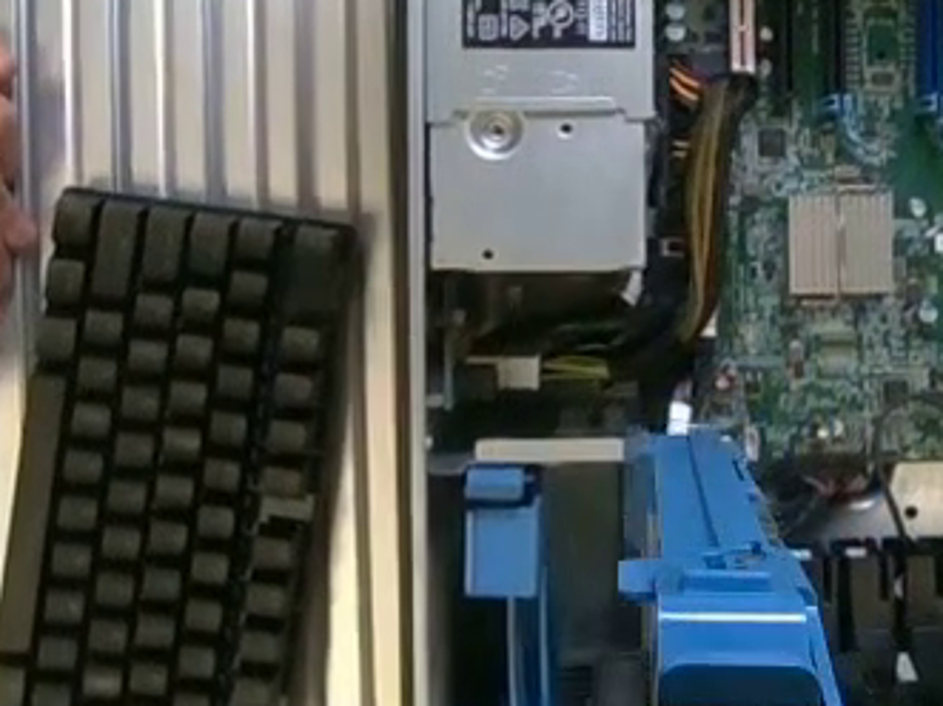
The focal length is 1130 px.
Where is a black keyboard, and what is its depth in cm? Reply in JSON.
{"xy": [180, 391], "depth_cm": 45.5}
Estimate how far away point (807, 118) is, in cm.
48.0
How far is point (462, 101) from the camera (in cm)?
32.7
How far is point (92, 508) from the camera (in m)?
0.456
